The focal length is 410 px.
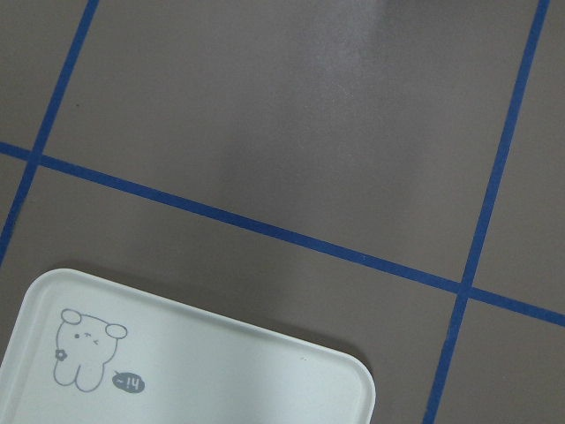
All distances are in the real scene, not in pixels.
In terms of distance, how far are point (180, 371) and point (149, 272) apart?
0.09m

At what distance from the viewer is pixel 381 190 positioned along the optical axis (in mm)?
368

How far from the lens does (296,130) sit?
0.37 meters

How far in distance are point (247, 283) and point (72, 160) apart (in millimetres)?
194

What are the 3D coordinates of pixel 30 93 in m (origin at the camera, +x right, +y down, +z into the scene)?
(-0.232, -0.108, 0.373)

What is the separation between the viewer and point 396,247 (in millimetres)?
365

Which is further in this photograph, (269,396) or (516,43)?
(516,43)

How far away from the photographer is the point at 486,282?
0.36 metres

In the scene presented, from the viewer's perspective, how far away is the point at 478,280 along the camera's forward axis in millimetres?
363

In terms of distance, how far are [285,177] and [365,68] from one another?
126mm

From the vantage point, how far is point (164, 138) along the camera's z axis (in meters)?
0.37

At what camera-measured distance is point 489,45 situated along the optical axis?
0.38 m

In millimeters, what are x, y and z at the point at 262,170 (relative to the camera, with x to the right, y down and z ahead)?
(-18, -36, 369)

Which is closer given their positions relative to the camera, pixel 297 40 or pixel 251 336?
pixel 251 336

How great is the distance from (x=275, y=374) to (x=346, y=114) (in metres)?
0.24

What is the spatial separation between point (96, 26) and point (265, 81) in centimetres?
16.6

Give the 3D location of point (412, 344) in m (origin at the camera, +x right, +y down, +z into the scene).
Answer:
(0.114, 0.118, 0.358)

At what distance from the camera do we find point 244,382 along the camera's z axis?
352 mm

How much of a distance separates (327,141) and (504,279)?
0.657 ft

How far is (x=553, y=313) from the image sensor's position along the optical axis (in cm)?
36.1
